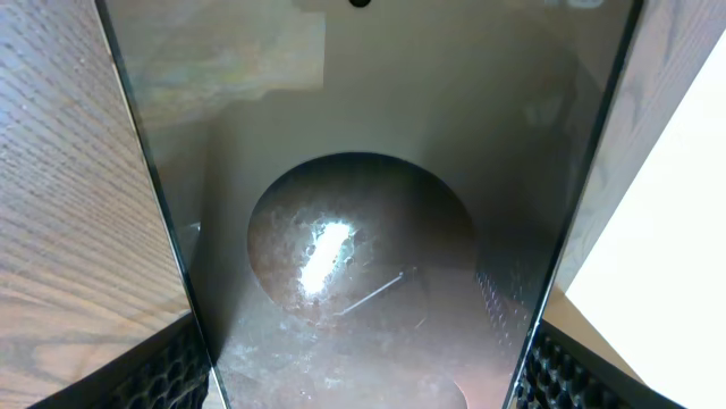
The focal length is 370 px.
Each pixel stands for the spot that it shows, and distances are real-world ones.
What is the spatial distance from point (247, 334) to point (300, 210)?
35 mm

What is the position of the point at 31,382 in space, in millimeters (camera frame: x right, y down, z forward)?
(-225, 119, 246)

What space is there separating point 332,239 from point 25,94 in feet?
0.433

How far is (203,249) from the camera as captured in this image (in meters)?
0.081

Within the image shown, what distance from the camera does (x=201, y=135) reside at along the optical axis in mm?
73

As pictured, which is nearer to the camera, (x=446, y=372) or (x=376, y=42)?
(x=376, y=42)

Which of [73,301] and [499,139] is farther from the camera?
[73,301]

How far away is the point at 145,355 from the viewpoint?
71 millimetres

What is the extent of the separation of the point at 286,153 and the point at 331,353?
50 mm

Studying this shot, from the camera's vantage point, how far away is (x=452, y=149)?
7.4cm

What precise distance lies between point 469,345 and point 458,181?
0.042 metres

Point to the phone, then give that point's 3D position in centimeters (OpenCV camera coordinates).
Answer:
(363, 136), at (0.0, -1.3, 7.3)

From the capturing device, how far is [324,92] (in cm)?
7.0

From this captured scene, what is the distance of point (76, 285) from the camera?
7.98 inches

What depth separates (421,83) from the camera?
6.9 centimetres

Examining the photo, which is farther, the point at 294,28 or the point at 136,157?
the point at 136,157

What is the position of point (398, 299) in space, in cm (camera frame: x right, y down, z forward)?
(0.8, 2.2, 8.5)

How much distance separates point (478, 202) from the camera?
7.7 centimetres
